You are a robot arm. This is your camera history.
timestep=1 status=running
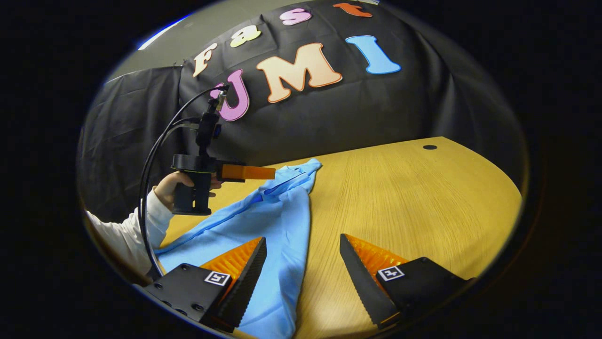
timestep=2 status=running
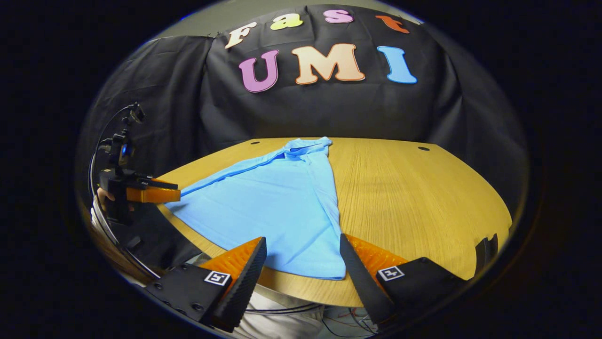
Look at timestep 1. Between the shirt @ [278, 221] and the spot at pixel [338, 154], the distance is 45.7 cm.
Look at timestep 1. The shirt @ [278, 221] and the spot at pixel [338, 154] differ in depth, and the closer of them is the shirt @ [278, 221].
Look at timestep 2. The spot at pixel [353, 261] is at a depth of 9.8 cm.
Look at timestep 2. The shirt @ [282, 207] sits 24.1 cm from the camera.
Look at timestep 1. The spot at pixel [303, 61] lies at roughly 51.8 cm from the camera.
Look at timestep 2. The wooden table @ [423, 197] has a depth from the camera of 21.1 cm.
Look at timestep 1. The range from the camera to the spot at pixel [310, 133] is 67.4 cm.
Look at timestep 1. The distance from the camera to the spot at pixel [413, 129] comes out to 50.9 cm.
